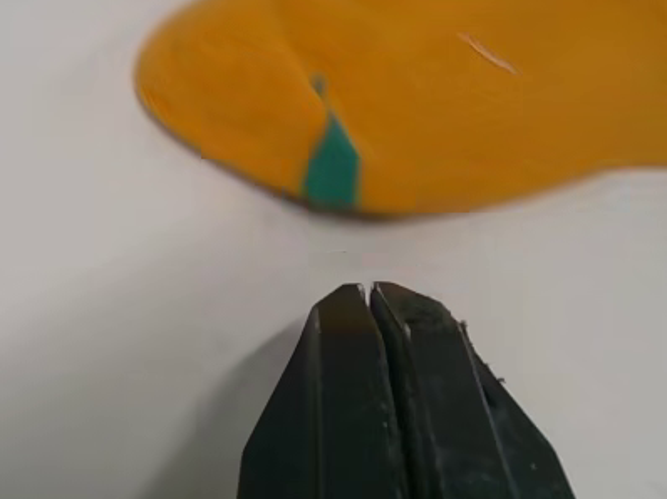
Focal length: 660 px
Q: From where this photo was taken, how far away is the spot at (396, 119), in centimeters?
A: 14
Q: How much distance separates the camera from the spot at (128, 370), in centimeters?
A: 10
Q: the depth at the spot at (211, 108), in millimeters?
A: 132
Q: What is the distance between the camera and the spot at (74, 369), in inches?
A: 4
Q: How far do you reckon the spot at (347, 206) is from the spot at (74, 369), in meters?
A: 0.06
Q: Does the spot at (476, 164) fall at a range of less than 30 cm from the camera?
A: yep
